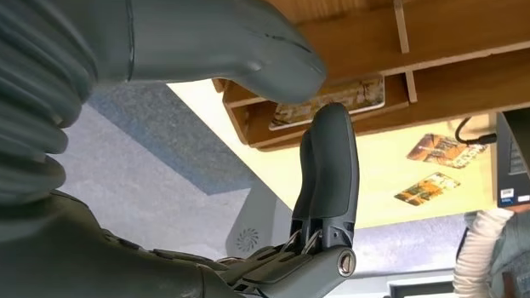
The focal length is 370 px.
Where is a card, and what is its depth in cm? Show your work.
Position in the image: (435, 183)
Edges: (403, 201), (450, 178)
Size in the image = sqrt((450 - 403)^2 + (201 - 178)^2) = 52 px
True size ≈ 7.8 cm
Depth = focal length * true size / size in the image = 370 * 7.8 / 52 = 55.5 cm
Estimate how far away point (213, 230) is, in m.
2.711
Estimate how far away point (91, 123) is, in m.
1.648
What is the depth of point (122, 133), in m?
1.698
